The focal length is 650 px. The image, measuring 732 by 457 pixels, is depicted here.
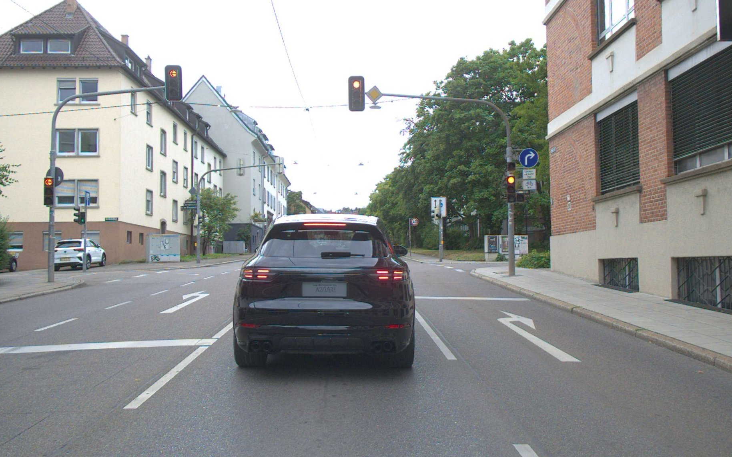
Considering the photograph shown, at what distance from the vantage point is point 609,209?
646 inches

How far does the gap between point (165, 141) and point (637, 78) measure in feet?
129

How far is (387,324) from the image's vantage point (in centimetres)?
650

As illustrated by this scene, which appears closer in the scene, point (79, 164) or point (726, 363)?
point (726, 363)

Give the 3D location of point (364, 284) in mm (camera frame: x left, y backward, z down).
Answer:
(18, -6552, 544)

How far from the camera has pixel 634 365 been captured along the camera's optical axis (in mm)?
7557

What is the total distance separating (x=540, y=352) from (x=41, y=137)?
37.3 m

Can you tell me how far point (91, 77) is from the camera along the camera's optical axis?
3837cm

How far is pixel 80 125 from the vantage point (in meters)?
38.2

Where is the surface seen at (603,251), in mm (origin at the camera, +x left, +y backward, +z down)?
(-6191, -16816, 578)

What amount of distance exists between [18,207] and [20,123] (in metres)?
4.71

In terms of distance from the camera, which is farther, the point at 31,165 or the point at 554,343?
the point at 31,165

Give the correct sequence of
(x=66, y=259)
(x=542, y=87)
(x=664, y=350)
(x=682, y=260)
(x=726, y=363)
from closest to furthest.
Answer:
(x=726, y=363), (x=664, y=350), (x=682, y=260), (x=542, y=87), (x=66, y=259)

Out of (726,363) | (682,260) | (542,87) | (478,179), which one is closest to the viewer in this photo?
(726,363)

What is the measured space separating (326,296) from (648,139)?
10.6 meters

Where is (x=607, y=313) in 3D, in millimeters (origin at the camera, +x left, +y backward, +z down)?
(-4242, -11353, 1431)

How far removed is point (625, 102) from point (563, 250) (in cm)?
556

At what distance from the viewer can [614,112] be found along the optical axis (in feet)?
53.5

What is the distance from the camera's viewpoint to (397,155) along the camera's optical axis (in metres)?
64.7

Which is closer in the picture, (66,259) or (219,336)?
(219,336)

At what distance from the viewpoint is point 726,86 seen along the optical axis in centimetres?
1139

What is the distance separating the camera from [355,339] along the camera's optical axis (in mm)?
6353

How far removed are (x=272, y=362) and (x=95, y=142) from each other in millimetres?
38659
